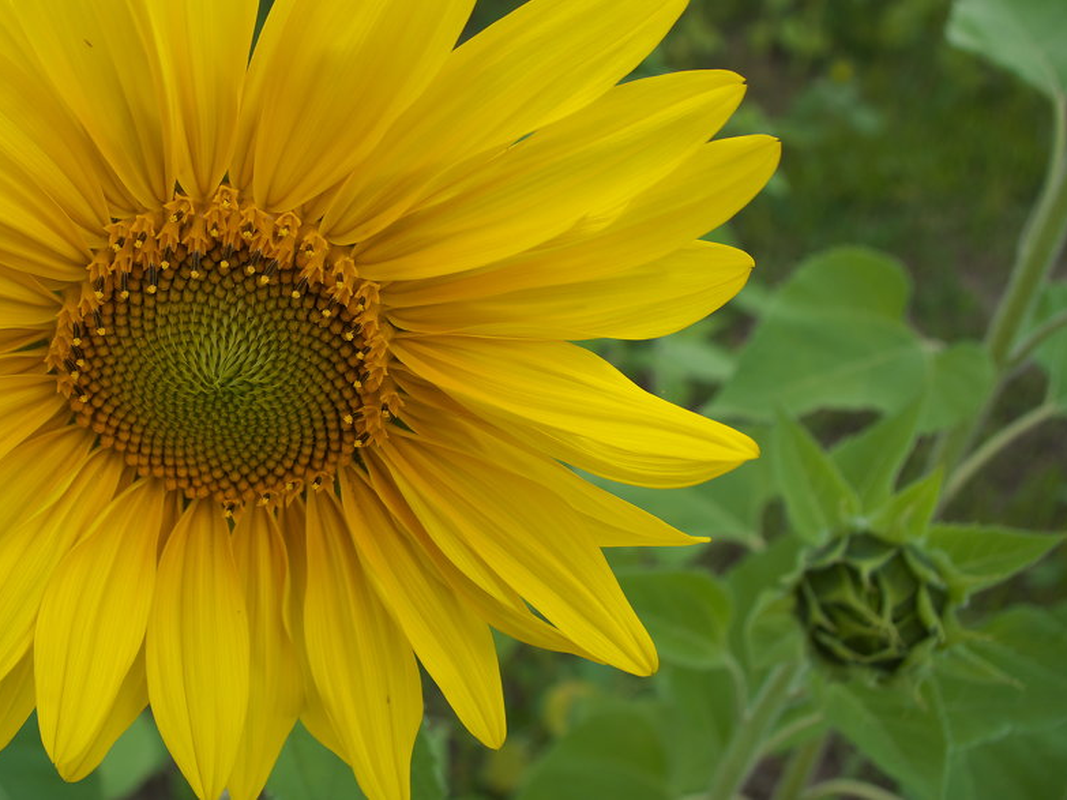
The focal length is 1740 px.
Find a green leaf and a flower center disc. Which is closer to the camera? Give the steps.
Green leaf: pixel (829, 342), depth ~ 40.7 cm
Flower center disc: pixel (224, 352), depth ~ 32.0 cm
Depths: 32.0 < 40.7
Closer to the camera: flower center disc
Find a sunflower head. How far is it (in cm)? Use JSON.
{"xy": [872, 605], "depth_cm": 31.7}
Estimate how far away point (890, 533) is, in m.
0.322
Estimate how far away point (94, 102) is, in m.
0.289
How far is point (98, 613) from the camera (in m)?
0.290
